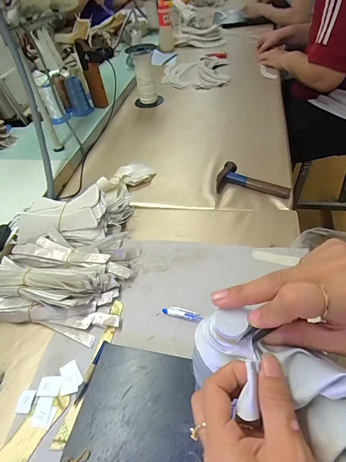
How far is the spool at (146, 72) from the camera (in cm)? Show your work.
Edges: (139, 43), (147, 108)
True span ≈ 20.8 cm
Apparent span = √((147 - 139)² + (108 - 43)²) = 65 px
Focal length ≈ 310 px
Distance from the camera = focal length · true span / apparent span = 310 · 20.8 / 65 = 99.2 cm
